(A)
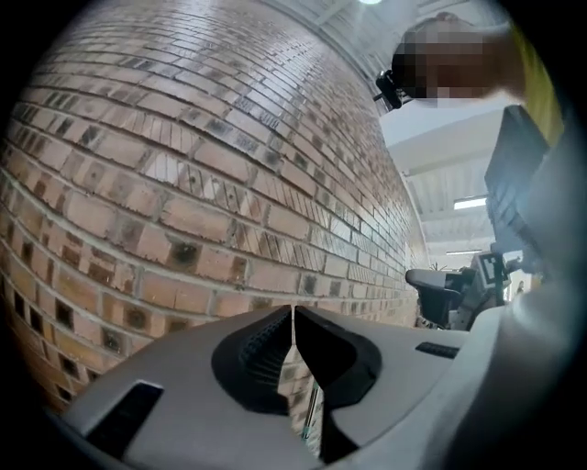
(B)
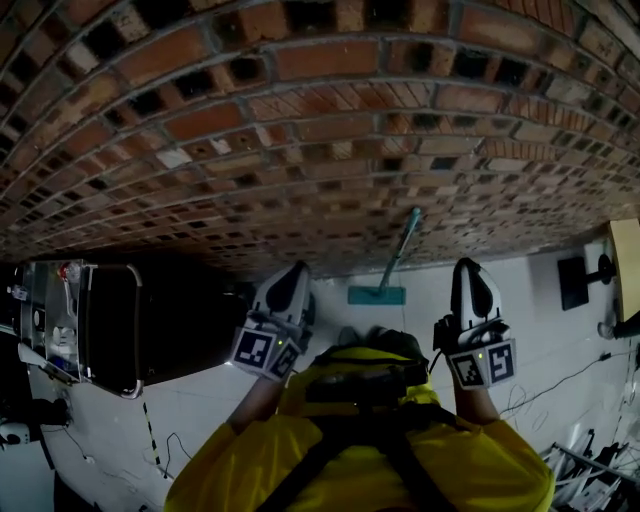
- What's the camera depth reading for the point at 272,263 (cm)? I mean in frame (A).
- approximately 27.8 cm
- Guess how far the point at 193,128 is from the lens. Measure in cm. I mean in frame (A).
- approximately 19.5 cm
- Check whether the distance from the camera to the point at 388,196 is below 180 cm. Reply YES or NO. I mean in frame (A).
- YES
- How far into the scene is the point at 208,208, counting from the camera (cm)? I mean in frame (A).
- approximately 21.4 cm
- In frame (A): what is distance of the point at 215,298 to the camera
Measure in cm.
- approximately 20.6 cm
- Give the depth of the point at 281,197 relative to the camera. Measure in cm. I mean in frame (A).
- approximately 30.3 cm
